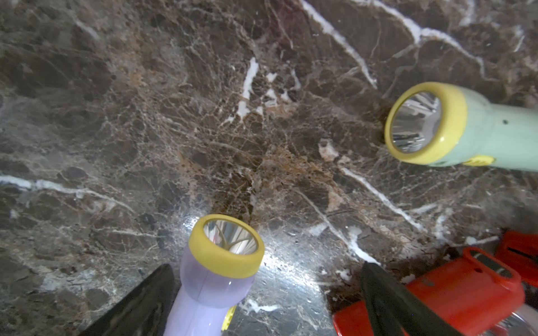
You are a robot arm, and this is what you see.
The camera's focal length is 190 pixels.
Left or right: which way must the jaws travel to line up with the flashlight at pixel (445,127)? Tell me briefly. Hmm, right.
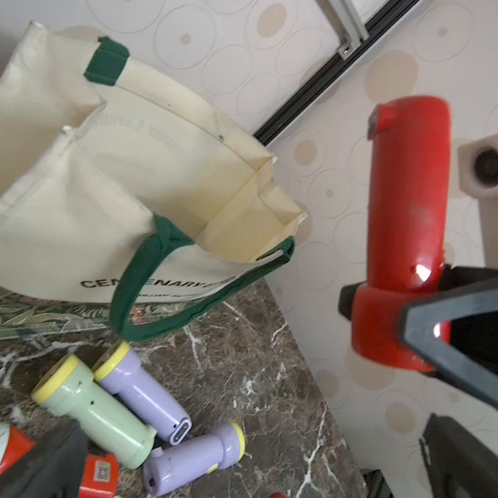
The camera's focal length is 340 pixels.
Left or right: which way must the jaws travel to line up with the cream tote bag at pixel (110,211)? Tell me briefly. Hmm, left.
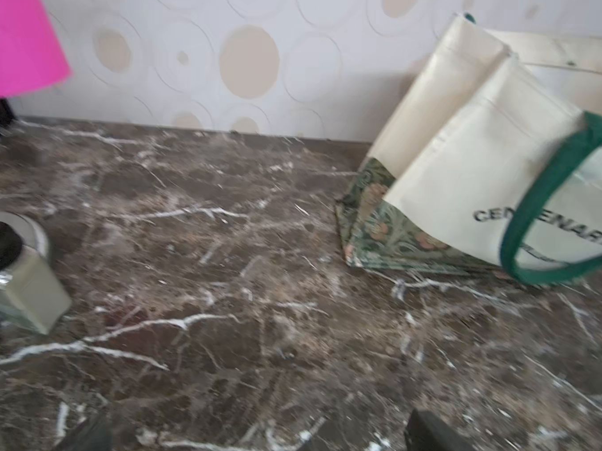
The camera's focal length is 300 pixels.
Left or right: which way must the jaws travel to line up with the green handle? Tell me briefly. Hmm, right.
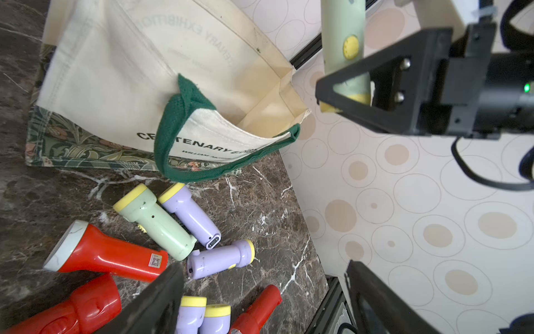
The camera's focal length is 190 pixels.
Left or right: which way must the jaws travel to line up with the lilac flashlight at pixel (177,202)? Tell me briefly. Hmm, left.
